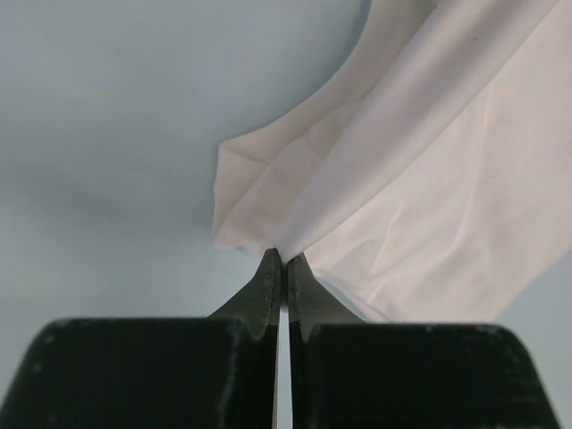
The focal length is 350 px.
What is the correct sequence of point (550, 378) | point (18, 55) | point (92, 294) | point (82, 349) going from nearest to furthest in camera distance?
point (82, 349)
point (18, 55)
point (92, 294)
point (550, 378)

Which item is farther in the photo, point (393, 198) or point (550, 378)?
point (550, 378)

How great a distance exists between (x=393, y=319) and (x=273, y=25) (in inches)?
8.24

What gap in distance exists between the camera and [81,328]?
34 millimetres

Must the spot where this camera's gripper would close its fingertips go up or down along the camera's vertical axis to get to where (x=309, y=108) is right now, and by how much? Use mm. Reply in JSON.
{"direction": "up", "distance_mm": 84}

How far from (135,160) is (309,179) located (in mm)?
108

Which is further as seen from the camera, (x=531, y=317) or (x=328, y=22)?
(x=531, y=317)

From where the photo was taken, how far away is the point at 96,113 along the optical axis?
20.4 centimetres

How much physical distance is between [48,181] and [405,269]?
237 mm

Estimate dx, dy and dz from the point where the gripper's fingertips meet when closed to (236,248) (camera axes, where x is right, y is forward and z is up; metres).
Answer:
(-0.034, 0.086, -0.003)

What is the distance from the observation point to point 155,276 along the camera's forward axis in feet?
0.781

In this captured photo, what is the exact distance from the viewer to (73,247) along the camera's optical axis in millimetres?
226

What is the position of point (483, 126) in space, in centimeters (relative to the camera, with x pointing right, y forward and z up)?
(12.1, 21.4, 5.6)

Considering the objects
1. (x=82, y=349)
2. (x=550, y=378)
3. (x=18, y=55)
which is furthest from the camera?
(x=550, y=378)

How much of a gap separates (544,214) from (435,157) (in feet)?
0.323

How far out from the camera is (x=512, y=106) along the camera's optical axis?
0.704ft

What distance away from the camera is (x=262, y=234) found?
22.3cm

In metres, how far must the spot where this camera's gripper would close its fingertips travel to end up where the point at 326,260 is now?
0.081

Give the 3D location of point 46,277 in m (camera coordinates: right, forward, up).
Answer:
(-0.162, 0.231, -0.040)

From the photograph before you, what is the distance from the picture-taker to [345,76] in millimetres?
210

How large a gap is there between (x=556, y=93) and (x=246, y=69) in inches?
7.57

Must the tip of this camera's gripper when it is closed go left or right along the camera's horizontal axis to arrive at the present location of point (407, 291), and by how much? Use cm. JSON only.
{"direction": "right", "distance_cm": 8.6}

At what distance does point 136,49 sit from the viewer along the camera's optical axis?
0.196 m

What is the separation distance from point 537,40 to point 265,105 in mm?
163

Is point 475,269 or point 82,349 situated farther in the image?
point 475,269

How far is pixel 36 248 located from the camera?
22.4 cm

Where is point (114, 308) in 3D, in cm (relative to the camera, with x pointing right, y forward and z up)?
(-12.2, 24.2, -6.4)
